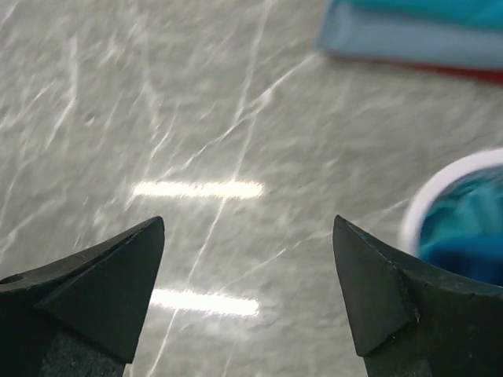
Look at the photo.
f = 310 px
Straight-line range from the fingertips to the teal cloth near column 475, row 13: 25.9 cm.
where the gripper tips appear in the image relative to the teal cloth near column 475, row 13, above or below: Below.
